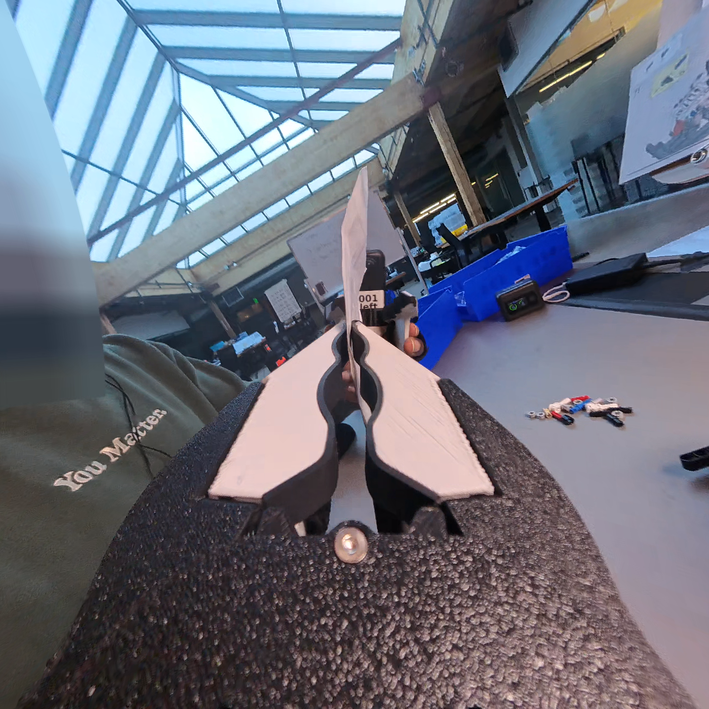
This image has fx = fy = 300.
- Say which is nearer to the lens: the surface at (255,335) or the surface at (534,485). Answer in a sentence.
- It's the surface at (534,485).
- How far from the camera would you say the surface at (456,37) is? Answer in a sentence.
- It's about 170.6 inches away.
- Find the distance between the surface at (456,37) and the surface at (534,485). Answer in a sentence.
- It comes to 254.7 inches.
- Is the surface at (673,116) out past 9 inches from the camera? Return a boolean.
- True
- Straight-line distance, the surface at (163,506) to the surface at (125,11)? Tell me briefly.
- Estimated: 305.7 inches.
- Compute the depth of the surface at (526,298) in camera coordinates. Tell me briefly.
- Roughly 22.8 inches from the viewpoint.
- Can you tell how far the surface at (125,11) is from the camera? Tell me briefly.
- 179.6 inches.
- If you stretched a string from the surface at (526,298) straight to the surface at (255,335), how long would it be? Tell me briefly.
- About 184.4 inches.
